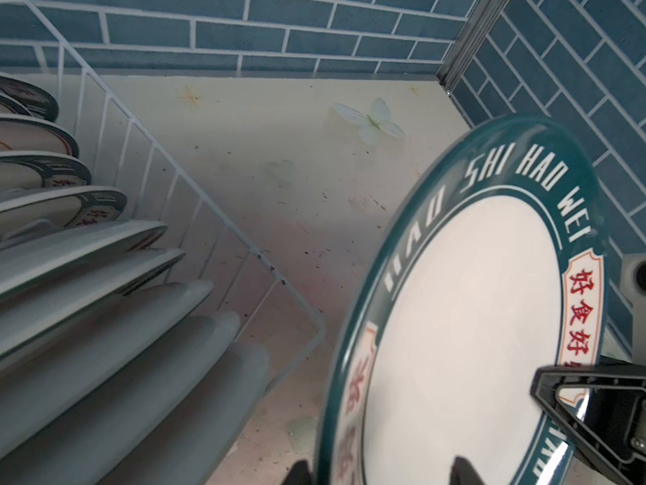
(1) After mirroring the image top-to-bottom, is the green-rimmed plate at column 479, row 303 on the left or right side?
Solution: right
(2) If you had to point to where the green-rimmed plate at column 479, row 303 is, would you point left or right of centre?
Solution: right
